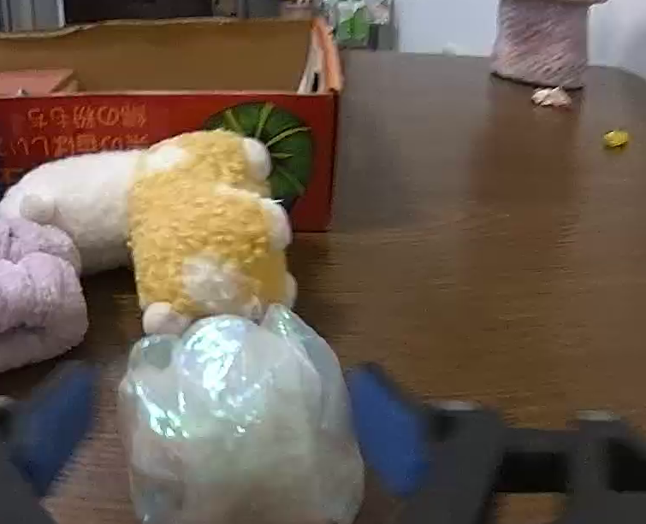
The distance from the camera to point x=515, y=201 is 360 millimetres.
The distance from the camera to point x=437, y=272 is 287 millimetres.
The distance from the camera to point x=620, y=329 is 251 millimetres.
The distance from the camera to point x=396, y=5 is 2048 millimetres.
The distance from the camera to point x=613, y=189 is 386 millimetres.
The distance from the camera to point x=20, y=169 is 289 millimetres.
